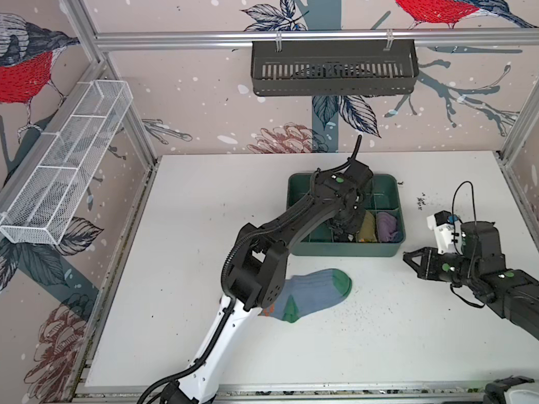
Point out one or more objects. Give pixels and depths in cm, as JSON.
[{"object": "black hanging wire basket", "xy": [294, 71], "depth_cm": 107.3}]
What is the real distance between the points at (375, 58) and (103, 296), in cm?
94.1
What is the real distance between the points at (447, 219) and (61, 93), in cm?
90.5
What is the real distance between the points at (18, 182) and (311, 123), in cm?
76.0
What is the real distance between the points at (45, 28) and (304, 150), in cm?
74.4
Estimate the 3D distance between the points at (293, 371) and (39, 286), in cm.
56.4
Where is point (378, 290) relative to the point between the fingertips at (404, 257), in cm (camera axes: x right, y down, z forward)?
-4.7, 9.7, 7.4
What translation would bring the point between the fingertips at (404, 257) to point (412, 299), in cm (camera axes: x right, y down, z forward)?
3.4, 11.5, 6.0
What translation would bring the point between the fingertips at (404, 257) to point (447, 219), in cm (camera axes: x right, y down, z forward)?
7.2, -9.2, -7.4
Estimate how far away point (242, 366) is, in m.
0.84
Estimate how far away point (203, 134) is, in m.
1.20
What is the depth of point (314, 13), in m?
0.94
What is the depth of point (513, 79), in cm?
105.8
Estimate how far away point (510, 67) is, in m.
1.03
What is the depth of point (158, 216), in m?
1.09
